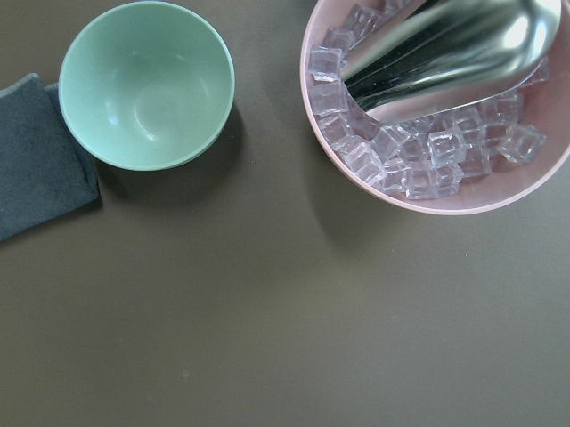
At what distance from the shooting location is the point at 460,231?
0.367 metres

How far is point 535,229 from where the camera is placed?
1.211ft

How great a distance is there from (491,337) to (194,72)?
0.348 meters

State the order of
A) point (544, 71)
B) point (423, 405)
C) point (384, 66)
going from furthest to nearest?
point (423, 405) → point (544, 71) → point (384, 66)

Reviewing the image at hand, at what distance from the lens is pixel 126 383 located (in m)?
0.351

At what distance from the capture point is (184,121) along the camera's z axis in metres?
0.362

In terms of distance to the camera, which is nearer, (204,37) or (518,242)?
(204,37)

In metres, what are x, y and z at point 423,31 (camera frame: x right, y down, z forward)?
(0.093, -0.123, 0.280)

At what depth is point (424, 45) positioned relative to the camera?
0.280m

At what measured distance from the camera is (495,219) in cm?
36.9

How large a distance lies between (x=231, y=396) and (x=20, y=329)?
189 mm

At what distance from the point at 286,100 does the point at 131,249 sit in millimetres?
191

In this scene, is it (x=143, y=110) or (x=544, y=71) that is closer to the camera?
(x=544, y=71)

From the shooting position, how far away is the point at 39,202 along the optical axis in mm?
356

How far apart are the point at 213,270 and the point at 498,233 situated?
10.06 inches

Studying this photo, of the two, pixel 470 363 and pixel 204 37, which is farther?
pixel 470 363

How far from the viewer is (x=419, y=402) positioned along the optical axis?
0.354 metres

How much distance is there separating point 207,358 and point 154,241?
0.111 meters

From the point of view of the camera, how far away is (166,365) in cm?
35.3

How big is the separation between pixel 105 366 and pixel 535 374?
37.2 centimetres

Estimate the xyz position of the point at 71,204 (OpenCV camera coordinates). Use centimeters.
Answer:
(-18.5, -0.7, 35.6)

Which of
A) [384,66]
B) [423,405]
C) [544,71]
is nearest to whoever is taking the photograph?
[384,66]

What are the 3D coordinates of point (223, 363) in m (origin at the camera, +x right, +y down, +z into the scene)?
(-0.054, 0.130, 0.354)
